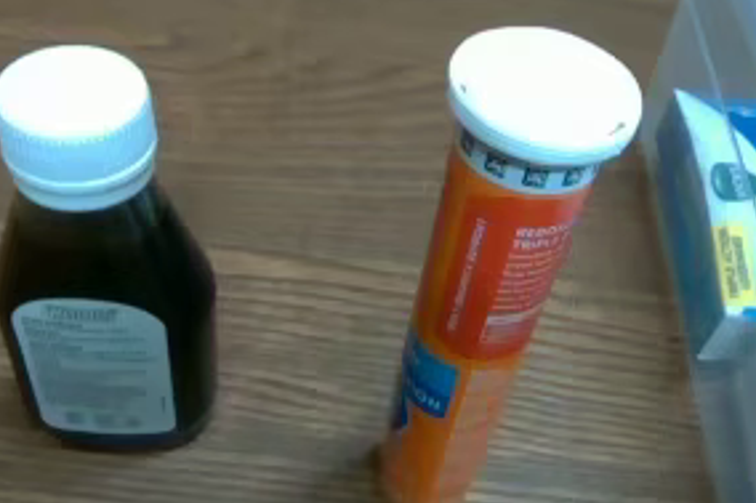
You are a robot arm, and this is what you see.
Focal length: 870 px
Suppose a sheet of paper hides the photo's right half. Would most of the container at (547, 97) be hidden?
yes

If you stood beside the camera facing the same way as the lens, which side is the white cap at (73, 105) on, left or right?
left

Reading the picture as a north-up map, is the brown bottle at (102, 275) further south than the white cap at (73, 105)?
yes

